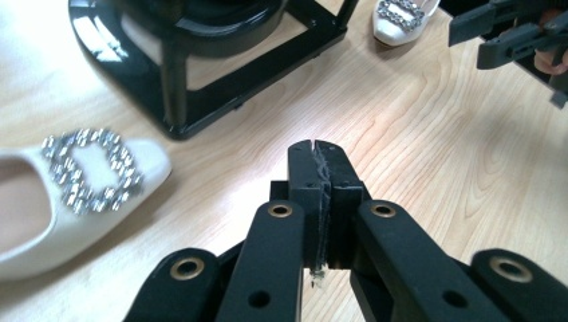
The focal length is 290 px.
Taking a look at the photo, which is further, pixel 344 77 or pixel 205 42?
pixel 344 77

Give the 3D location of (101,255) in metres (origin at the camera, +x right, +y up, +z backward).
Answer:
(-0.116, -0.060, -0.183)

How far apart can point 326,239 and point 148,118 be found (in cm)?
20.8

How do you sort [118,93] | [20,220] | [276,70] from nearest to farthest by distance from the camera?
[20,220]
[118,93]
[276,70]

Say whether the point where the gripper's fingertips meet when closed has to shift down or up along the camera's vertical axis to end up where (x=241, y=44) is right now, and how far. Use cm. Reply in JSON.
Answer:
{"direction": "up", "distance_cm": 7.2}

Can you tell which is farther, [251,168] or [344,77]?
[344,77]

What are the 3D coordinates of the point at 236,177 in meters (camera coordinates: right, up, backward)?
(-0.039, -0.013, -0.235)

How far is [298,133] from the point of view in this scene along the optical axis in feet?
0.903

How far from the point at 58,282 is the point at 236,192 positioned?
0.400 ft

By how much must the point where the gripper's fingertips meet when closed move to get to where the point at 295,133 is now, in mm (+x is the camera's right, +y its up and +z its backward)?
(1, 28, -163)

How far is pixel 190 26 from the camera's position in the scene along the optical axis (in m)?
0.156

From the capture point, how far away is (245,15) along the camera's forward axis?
174 mm

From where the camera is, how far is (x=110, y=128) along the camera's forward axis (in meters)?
0.227

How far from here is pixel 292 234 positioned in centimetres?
6.5

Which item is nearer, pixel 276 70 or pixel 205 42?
pixel 205 42

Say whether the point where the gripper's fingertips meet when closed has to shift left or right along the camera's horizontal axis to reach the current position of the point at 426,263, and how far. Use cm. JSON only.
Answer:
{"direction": "right", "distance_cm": 1.8}

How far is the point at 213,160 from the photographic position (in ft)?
0.779

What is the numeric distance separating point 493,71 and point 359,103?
0.277 metres

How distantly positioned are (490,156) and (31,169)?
0.431 m

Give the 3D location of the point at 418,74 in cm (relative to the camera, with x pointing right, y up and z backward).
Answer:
(17.7, 11.4, -38.1)

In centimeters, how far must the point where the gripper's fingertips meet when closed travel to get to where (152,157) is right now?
12.5

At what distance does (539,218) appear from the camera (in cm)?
30.9

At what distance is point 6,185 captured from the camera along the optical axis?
186 millimetres

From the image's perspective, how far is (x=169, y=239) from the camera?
198mm

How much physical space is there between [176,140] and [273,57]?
0.136 metres

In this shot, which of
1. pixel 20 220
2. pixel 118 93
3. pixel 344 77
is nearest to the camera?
pixel 20 220

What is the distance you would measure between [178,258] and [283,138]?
213 millimetres
